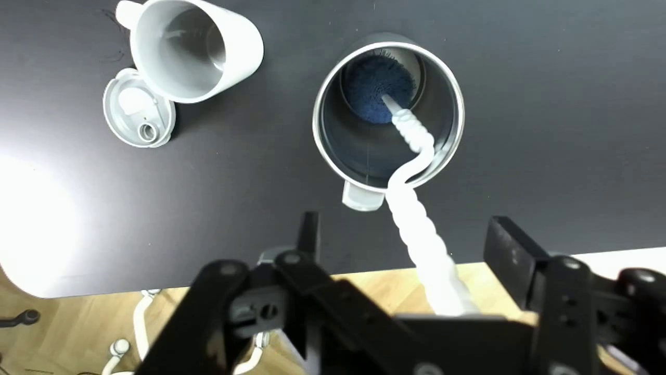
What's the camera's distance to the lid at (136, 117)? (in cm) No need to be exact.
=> 46 cm
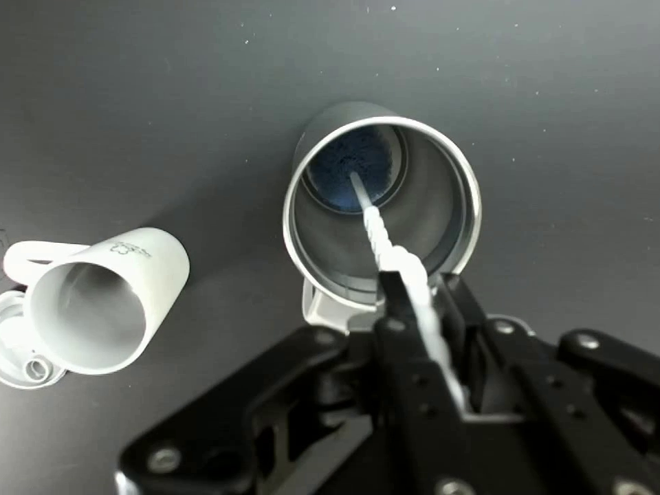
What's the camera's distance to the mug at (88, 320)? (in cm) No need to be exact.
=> 39 cm
